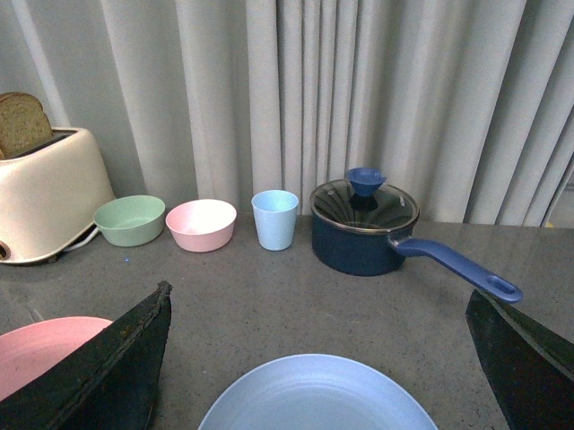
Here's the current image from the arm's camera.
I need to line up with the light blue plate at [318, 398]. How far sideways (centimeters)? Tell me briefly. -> Roughly 2.3 cm to the right.
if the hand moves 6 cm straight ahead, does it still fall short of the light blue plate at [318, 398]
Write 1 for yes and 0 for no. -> 1
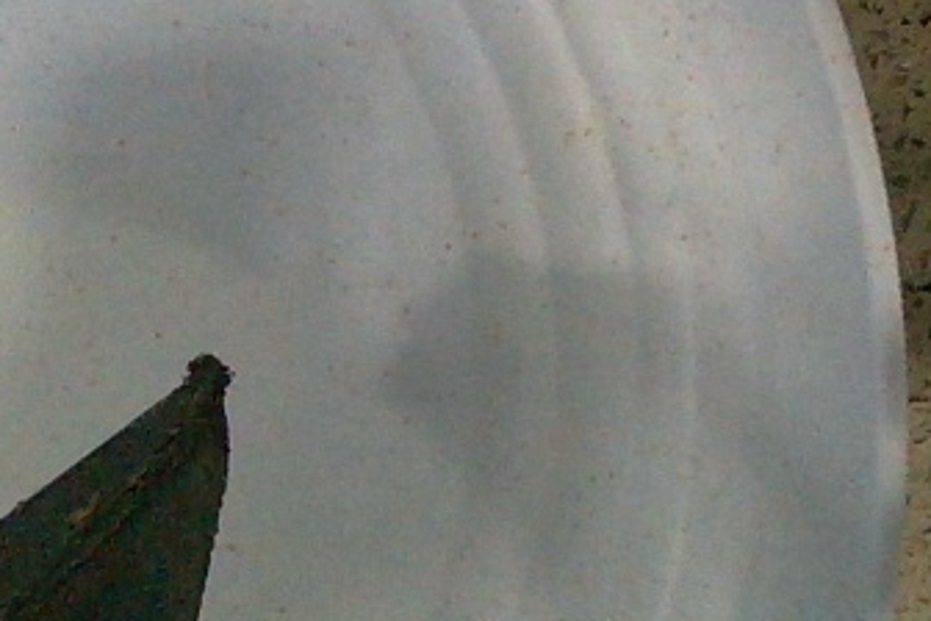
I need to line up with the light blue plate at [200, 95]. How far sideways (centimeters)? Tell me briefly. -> Roughly 5.0 cm to the left.
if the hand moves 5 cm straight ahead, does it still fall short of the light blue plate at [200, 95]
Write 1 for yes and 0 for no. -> 0
